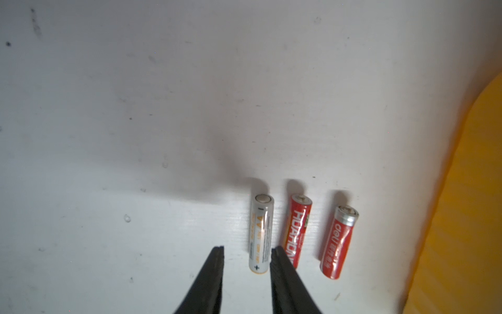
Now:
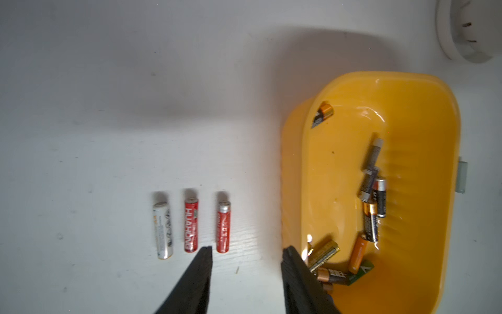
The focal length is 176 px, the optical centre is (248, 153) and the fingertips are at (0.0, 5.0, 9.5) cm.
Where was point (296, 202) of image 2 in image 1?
out of view
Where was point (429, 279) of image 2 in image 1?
out of view
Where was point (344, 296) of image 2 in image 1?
out of view
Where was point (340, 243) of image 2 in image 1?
out of view
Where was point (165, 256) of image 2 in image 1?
[263, 269]
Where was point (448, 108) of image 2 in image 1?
out of view
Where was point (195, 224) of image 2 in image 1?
[302, 234]
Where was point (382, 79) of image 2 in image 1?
out of view
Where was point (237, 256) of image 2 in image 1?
[343, 281]
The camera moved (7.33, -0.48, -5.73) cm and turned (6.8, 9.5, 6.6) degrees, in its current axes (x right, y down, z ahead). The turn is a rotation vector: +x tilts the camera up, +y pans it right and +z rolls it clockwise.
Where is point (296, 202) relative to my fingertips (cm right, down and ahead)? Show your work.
In image 1: out of view, so can't triangulate
Depth ≈ 14.4 cm
Right of the camera ≈ 3.9 cm
Down from the camera ≈ 3.7 cm
Offset = (right, down, depth) − fingertips = (3.9, 3.7, 14.4) − (0.0, 5.0, 9.5) = (3.9, -1.3, 4.9) cm
Between the fingers? no
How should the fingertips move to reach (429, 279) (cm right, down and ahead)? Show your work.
In image 1: out of view, so can't triangulate
Depth ≈ 18.6 cm
Right of the camera ≈ 19.2 cm
Down from the camera ≈ 12.4 cm
Offset = (right, down, depth) − fingertips = (19.2, 12.4, 18.6) − (0.0, 5.0, 9.5) = (19.2, 7.4, 9.1) cm
Between the fingers? no
